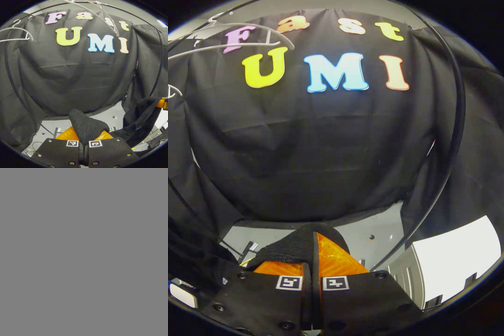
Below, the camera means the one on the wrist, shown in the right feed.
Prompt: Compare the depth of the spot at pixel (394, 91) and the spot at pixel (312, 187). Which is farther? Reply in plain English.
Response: I think the spot at pixel (312, 187).

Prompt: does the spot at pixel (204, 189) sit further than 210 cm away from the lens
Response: Nope.

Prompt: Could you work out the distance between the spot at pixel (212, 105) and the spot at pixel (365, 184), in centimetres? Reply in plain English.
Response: Estimated: 123.5 cm.

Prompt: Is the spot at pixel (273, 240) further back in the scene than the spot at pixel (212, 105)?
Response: Yep.

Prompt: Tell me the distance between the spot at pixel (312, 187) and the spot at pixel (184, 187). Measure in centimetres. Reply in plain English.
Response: 105.9 cm or so.

